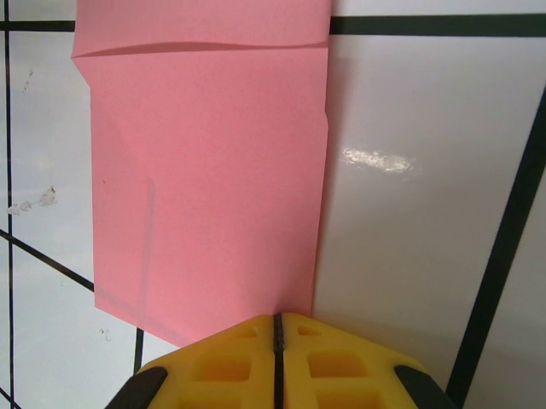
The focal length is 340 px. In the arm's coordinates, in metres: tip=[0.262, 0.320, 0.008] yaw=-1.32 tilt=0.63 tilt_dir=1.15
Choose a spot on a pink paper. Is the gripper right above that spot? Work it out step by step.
Pink paper: at (209, 129)
Going straight down, the gripper lands at: (282, 330)
Gap right in the picture ≈ -0.021 m
Gap up in the picture ≈ 0.057 m
Picture right, in the arm's axes = (cos(yaw), sin(yaw)) = (cos(-1.32), sin(-1.32)) = (0.248, -0.969)
Picture up, in the arm's axes = (-sin(yaw), cos(yaw)) = (0.969, 0.248)
Move = gap right · picture right + gap up · picture up = -0.021 · (0.248, -0.969) + 0.057 · (0.969, 0.248) = (0.050, 0.034) m
New position = tip + move = (0.262, 0.320) + (0.050, 0.034) = (0.312, 0.354) m
Distance to move = √(0.050² + 0.034²) = 0.060 m
Lined up (within 0.02 m)? 0.060 ≥ 0.02, so no
